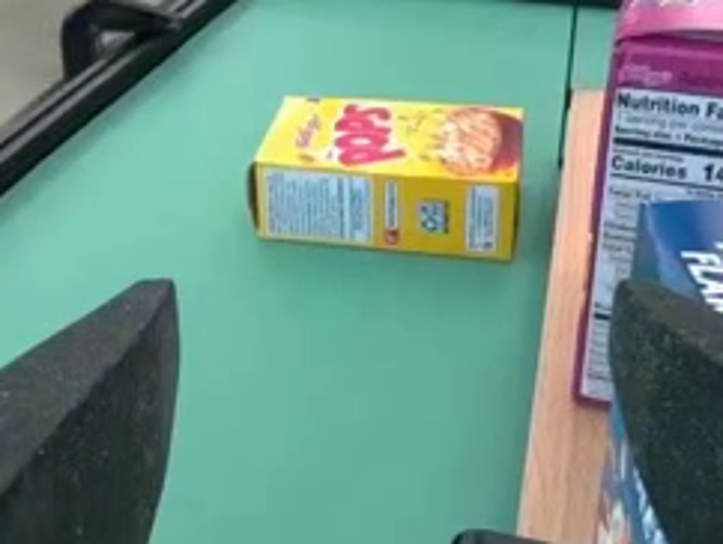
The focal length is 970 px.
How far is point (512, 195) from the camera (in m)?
0.421
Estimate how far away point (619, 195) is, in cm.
26.1
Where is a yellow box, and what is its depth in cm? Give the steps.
Pixel: (383, 174)
Edge pixels: (254, 163), (519, 185)
Size in the image = sqrt((519 - 254)^2 + (185 - 163)^2) = 266 px
Actual size: about 11.9 cm
Depth = focal length * actual size / size in the image = 970 * 11.9 / 266 = 43.4 cm
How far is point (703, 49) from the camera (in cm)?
23.5
